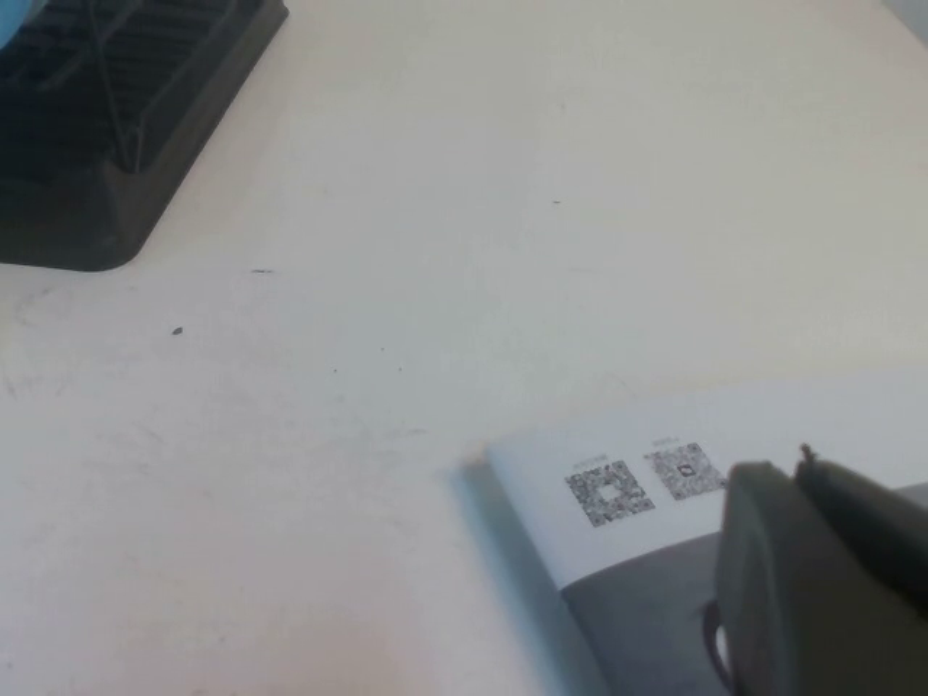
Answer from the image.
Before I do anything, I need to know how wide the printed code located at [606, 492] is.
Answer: 1.9 centimetres
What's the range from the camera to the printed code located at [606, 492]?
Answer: 26.1 centimetres
